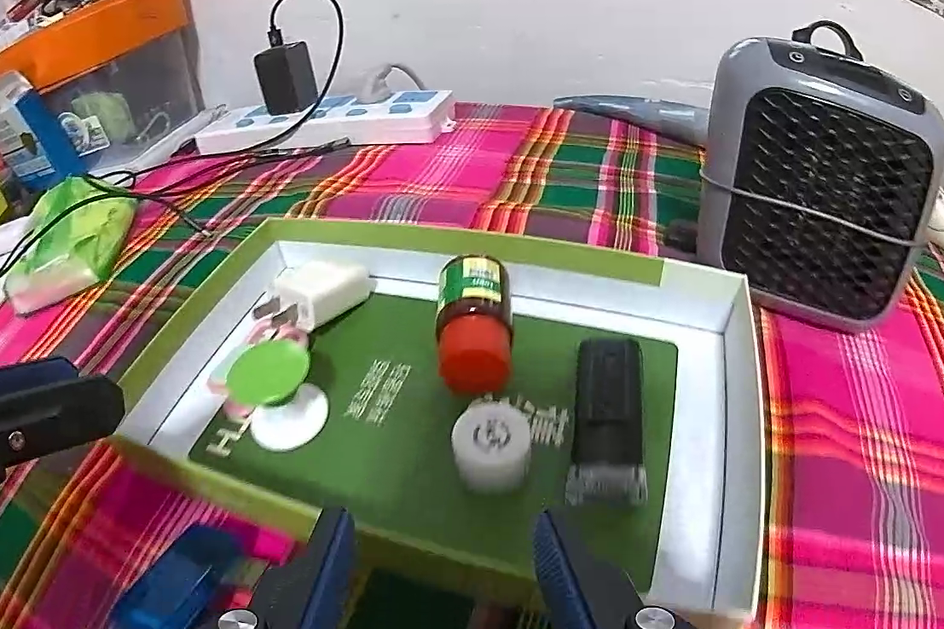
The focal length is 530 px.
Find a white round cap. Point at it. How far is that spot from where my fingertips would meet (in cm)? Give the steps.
Where the fingertips would meet: pixel (444, 534), depth ~ 12.9 cm
White round cap: pixel (490, 447), depth ~ 17.0 cm
Ahead = object depth - fingertip depth = 17.0 - 12.9 = 4.1 cm
Right of the fingertips ~ 1.5 cm
Down from the fingertips ~ -1.8 cm
Total distance = sqrt(ahead**2 + right**2 + down**2) = sqrt(4.1**2 + 1.5**2 + (-1.8)**2) = 4.7 cm
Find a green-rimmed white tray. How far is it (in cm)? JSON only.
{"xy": [733, 466], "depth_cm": 16.4}
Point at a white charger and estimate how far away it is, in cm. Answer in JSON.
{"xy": [324, 296], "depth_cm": 22.5}
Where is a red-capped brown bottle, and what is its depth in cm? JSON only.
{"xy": [474, 321], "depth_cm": 19.4}
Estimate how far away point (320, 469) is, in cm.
19.4
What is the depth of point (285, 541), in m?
0.176
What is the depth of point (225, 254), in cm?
30.6
